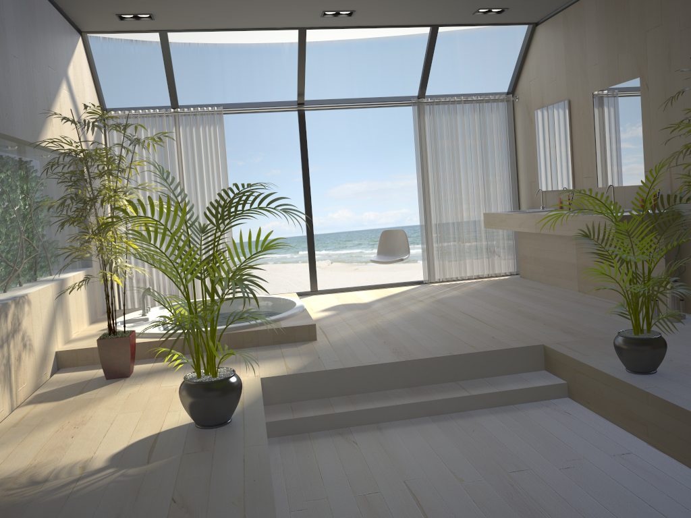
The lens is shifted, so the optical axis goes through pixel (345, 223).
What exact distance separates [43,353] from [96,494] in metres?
1.97

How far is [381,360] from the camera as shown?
3782mm

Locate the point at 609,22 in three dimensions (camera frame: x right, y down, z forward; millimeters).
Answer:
(2264, -1720, 5119)

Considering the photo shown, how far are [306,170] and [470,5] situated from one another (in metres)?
2.40

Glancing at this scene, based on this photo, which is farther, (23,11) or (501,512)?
(23,11)

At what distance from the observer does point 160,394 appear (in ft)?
11.1

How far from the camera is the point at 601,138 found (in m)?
5.36

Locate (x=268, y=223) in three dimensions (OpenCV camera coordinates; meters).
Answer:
(-2.17, 0.01, 16.75)

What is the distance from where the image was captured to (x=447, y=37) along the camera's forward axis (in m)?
16.7

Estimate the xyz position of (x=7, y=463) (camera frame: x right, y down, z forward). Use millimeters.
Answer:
(-1457, 1036, 2578)

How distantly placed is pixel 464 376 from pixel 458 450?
846 mm

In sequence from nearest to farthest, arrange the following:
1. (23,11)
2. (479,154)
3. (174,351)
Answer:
(174,351)
(23,11)
(479,154)

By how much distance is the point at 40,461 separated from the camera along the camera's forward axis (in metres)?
2.57

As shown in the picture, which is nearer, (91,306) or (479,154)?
(91,306)

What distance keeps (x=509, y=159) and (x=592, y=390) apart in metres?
3.96

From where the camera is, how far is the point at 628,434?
9.99ft

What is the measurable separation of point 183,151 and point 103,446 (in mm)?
4074

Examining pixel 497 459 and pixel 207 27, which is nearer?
pixel 497 459

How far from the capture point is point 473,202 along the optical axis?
6.81m

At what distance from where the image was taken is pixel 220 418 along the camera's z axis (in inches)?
110

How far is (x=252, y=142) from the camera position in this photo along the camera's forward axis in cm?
1660

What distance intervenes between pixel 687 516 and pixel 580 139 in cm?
401

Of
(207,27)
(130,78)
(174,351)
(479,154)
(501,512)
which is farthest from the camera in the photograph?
(130,78)
